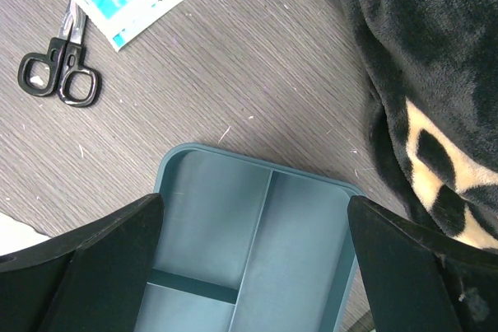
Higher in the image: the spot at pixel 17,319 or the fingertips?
The fingertips
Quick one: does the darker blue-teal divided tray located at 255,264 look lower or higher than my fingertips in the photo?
Lower
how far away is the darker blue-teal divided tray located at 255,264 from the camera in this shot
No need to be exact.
Roughly 261 mm
